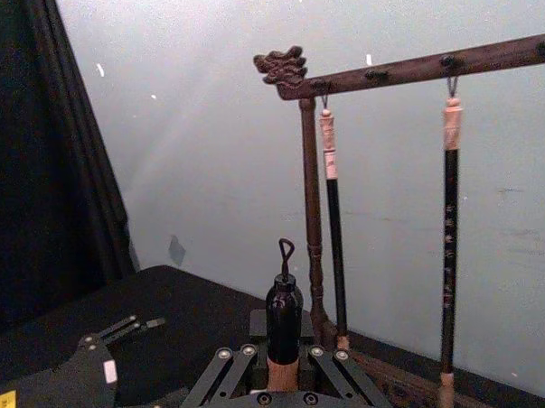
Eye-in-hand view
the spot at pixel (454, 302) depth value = 22.9 cm
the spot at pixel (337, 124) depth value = 43.6 cm
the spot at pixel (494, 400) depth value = 37.7 cm
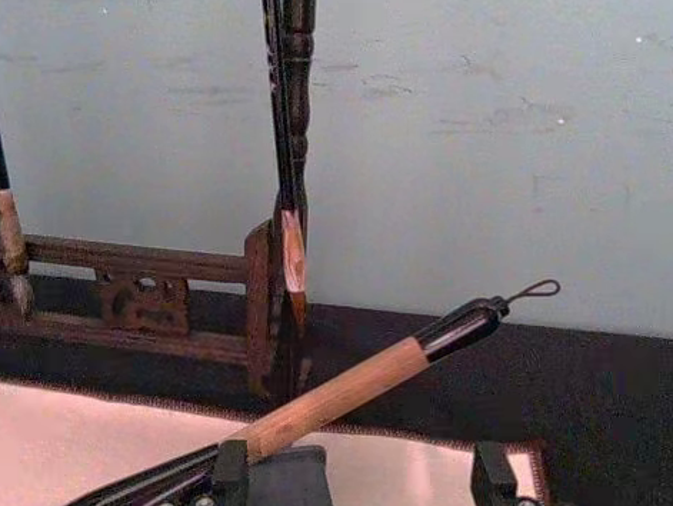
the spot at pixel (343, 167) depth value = 41.3 cm
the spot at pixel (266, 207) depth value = 43.4 cm
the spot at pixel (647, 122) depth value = 37.0 cm
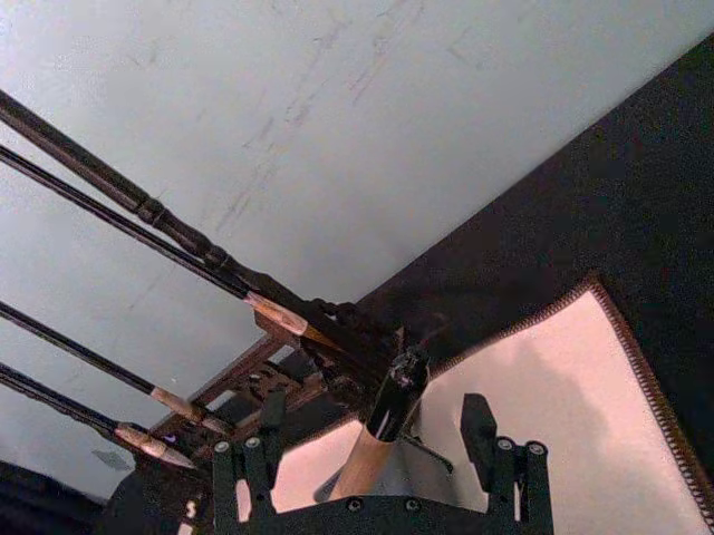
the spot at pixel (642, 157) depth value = 26.1 cm
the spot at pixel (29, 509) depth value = 85.5 cm
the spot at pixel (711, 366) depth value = 17.2 cm
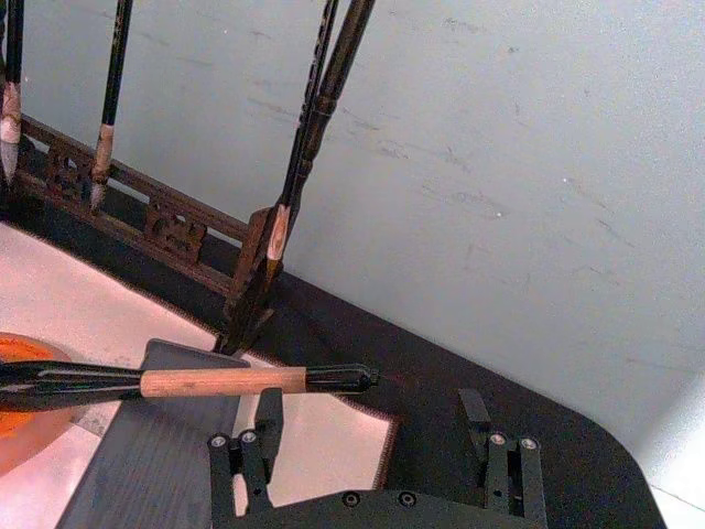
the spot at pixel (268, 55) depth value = 41.9 cm
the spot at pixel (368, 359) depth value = 39.8 cm
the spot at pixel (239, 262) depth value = 30.4 cm
